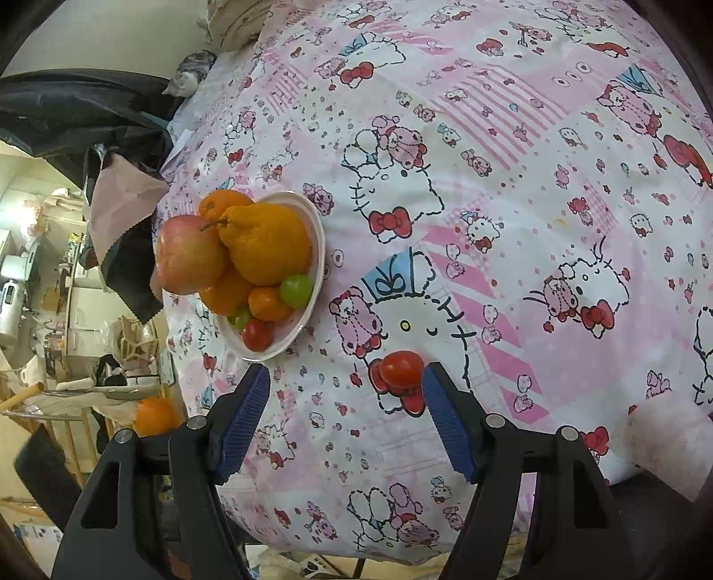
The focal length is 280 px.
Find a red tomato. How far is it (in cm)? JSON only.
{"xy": [402, 367], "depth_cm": 19.1}
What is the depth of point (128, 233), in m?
0.466
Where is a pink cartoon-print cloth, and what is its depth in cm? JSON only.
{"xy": [503, 167], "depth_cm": 16.8}
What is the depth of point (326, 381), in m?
0.254
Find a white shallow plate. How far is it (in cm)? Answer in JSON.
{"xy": [313, 222], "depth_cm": 27.0}
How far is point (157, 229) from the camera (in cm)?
54.7
